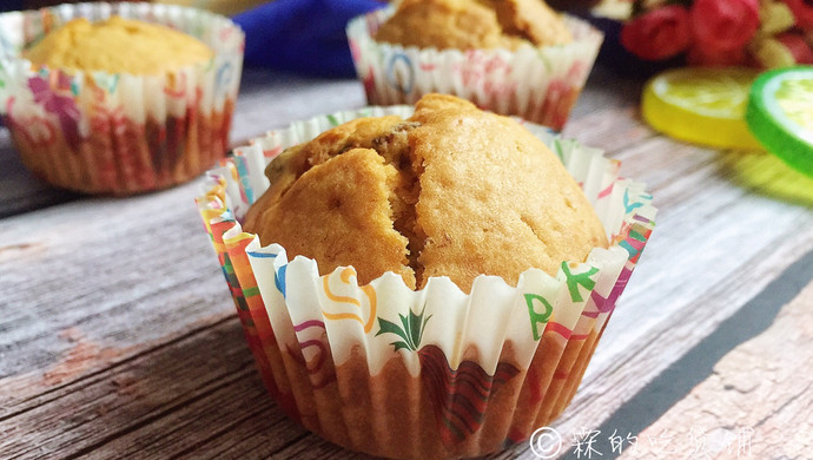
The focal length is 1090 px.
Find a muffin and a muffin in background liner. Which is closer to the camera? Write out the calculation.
Muffin: pixel (428, 197), depth ≈ 19.3 cm
Muffin in background liner: pixel (478, 71), depth ≈ 27.0 cm
Depths: 19.3 < 27.0
Closer to the camera: muffin
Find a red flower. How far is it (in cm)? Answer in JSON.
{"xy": [658, 33], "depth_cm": 31.9}
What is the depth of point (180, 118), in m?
0.27
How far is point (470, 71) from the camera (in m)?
0.27
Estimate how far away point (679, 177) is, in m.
0.28
